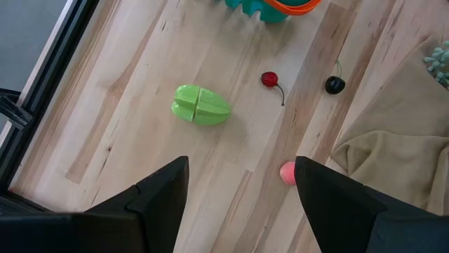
(1) Guess the length of the light green ridged fruit at (200, 106).
Solution: 0.076 m.
(2) I'm wondering whether the light green ridged fruit at (200, 106) is less wide than 0.02 m. (Y/N)
Solution: N.
(3) For my lab report, what is the width of the dark ball at (335, 84)?
Solution: 0.025 m.
(4) How much distance separates the camera from the pink ball at (287, 169)?
Solution: 0.306 m.
(5) How much is the distance from the light green ridged fruit at (200, 106) to the dark ball at (335, 84)?
Solution: 0.187 m.
